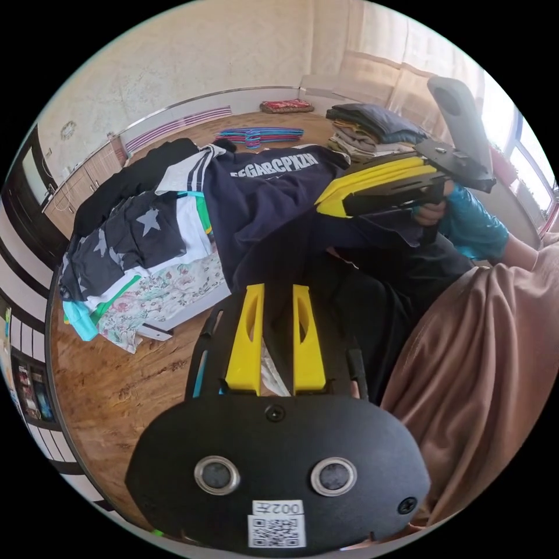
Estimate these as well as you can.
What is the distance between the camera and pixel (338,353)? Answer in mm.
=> 71 millimetres
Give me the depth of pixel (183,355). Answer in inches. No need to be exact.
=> 29 inches
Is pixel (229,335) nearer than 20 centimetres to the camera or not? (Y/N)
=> Y
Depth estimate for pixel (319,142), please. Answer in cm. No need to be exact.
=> 68 centimetres
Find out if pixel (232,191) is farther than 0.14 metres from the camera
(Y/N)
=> Y
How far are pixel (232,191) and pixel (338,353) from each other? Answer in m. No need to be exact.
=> 0.37 metres
